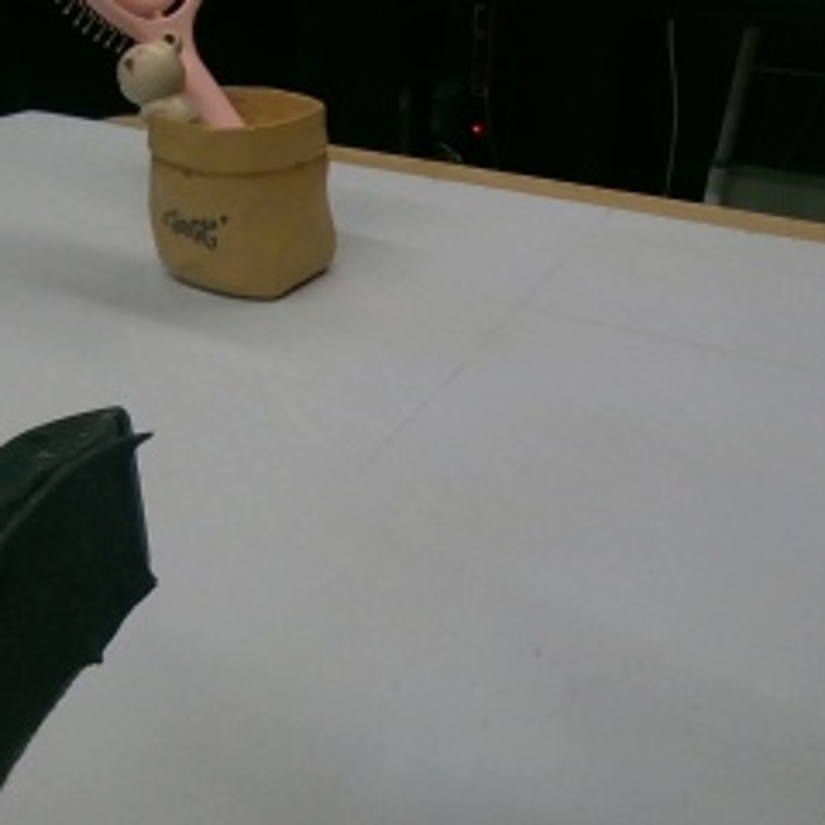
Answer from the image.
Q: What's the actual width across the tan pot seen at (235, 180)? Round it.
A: Approximately 8 centimeters.
